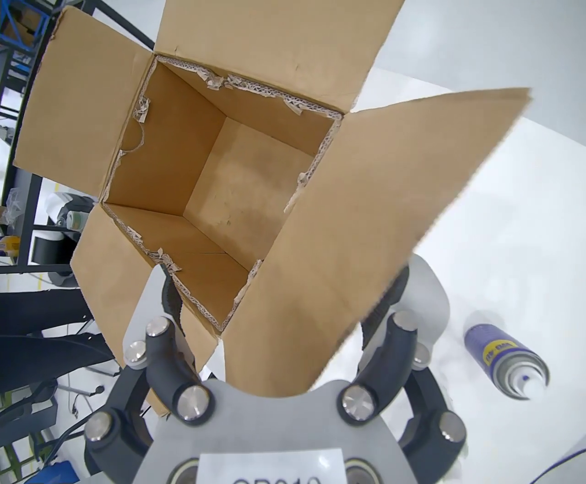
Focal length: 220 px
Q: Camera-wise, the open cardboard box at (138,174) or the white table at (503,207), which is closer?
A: white table
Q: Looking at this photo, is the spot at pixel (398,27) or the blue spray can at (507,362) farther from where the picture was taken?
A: spot at pixel (398,27)
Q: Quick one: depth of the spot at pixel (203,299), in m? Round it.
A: 0.26
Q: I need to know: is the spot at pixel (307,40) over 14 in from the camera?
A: no
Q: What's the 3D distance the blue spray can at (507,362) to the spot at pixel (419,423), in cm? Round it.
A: 19
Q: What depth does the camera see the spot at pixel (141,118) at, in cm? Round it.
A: 31
